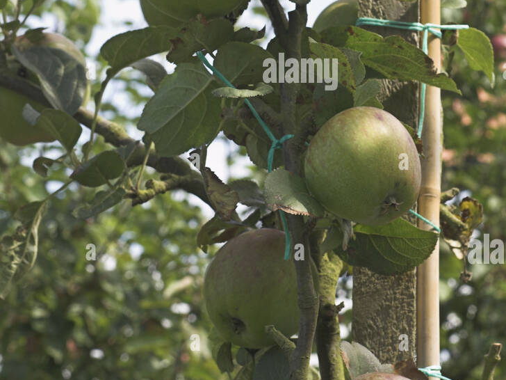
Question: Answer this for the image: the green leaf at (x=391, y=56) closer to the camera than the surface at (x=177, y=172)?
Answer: Yes.

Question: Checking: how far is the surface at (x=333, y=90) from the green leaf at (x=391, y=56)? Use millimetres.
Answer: roughly 54 mm

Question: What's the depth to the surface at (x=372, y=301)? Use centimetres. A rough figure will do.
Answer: 94 cm or so.

